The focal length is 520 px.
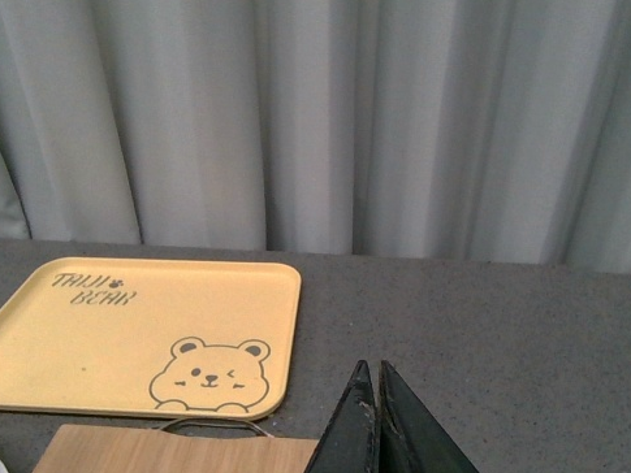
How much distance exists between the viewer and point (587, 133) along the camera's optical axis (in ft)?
1.869

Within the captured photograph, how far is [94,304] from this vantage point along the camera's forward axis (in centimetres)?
56.3

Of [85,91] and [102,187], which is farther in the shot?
[102,187]

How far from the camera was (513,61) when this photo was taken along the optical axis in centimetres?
56.4

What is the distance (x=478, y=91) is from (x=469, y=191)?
0.405ft

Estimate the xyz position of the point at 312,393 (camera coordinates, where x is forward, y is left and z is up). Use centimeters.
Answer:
(45.3, 0.2, -13.9)

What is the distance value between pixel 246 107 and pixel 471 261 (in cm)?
33.0

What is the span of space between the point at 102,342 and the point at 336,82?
359mm

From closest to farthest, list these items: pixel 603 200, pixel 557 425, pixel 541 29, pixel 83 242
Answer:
1. pixel 557 425
2. pixel 541 29
3. pixel 603 200
4. pixel 83 242

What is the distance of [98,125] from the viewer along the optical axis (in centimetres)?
58.8

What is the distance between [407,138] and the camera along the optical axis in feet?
1.957

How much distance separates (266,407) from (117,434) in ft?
0.383

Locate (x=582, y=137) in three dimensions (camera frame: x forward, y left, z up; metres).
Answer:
(0.563, -0.289, 0.108)

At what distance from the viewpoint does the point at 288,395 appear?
17.70 inches

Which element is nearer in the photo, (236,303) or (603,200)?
(236,303)

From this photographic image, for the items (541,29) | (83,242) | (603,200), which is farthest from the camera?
(83,242)

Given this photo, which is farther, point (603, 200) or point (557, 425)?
point (603, 200)

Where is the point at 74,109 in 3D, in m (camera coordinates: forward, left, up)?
(0.572, 0.264, 0.139)

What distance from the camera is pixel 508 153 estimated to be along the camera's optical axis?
1.989 ft

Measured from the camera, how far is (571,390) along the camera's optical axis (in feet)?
1.490

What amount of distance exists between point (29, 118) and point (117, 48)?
13.9 cm

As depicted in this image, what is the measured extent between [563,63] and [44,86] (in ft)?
1.777

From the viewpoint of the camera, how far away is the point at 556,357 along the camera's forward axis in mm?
491
